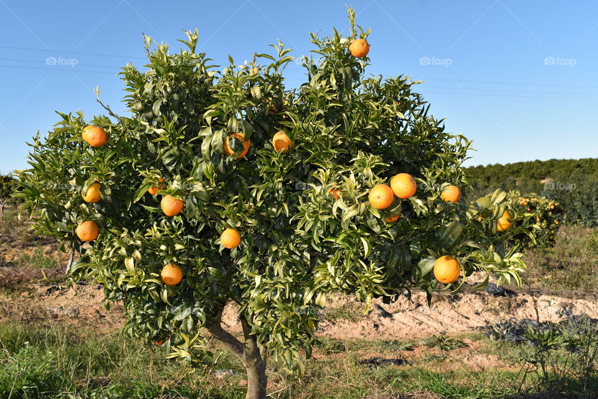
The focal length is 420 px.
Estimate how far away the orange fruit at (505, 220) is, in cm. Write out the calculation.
Edges: (504, 211), (504, 231)
Real size ≈ 11.4 cm
Size in the image = 231 - 211 = 20 px
Distance from the camera = focal length * real size / size in the image = 420 * 11.4 / 20 = 239.4 cm
